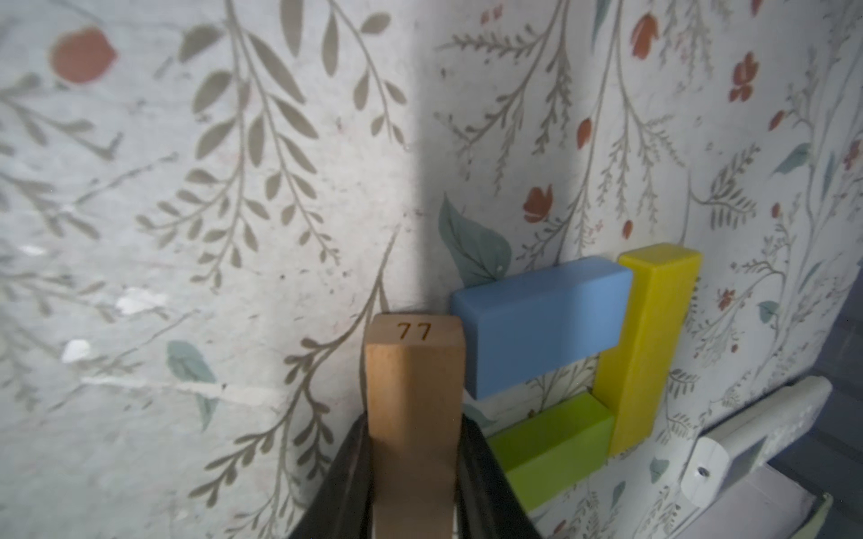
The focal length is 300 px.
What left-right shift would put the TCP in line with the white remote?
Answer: Right: 22.9cm
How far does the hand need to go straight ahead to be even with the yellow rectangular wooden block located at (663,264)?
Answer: 3.6cm
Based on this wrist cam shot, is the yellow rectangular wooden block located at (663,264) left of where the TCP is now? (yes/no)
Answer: No
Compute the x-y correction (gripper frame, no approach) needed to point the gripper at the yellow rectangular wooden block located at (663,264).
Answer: Right: 8.8cm / up: 3.9cm
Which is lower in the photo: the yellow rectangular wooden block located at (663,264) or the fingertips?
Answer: The fingertips
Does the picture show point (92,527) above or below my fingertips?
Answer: Below
